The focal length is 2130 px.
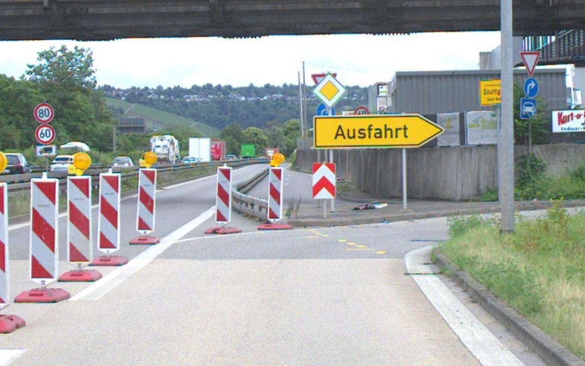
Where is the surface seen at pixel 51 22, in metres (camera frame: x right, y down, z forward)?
(-7.56, -4.98, 66.46)

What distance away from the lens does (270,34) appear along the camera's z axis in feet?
233

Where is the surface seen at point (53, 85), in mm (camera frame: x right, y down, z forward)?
(-7124, -2889, 63328)

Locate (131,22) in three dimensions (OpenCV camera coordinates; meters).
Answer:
(-5.00, -4.96, 66.20)

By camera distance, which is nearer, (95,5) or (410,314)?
(410,314)

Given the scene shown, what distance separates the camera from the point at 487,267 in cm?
2535

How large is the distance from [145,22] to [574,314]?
49578 mm

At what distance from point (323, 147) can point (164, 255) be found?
14463 millimetres

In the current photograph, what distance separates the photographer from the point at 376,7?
65560 mm

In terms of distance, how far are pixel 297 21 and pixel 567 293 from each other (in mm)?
46662

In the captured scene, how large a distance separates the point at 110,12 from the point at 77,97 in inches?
219

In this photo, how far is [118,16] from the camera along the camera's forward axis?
6628 cm

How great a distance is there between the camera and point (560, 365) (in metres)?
15.5

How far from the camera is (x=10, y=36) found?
72031mm

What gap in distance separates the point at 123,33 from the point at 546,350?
56279 mm

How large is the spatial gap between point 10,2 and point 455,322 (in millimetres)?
47798

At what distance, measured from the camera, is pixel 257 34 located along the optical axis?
233 feet

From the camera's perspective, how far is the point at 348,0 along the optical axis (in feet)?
212

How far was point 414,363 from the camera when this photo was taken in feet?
51.7
